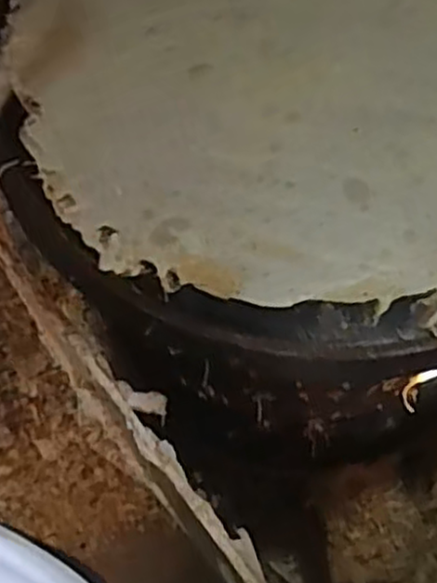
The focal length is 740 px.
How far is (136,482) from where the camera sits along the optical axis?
125.4cm

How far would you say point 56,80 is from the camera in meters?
0.707

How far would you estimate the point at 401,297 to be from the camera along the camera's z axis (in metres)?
0.587

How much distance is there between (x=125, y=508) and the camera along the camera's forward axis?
4.118ft

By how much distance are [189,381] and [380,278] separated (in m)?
0.271

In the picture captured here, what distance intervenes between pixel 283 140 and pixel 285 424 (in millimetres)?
317

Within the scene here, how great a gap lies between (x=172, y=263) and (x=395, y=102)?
235mm

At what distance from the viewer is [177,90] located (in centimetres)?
68.2

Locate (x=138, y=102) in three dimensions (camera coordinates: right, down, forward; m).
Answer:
(-0.068, -0.158, 0.682)

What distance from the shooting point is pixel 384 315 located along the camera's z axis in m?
0.584

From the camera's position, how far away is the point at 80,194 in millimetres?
648

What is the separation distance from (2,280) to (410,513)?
0.800 metres

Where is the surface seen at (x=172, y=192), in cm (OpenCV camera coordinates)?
(-3.7, -8.0, 64.7)

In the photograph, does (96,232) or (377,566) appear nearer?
(96,232)

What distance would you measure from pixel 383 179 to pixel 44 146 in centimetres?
29.0

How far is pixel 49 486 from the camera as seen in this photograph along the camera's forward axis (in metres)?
1.272

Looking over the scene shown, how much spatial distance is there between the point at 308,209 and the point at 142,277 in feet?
0.478

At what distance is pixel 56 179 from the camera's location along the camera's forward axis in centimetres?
65.5

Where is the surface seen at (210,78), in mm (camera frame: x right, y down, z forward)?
(-5, -179, 680)
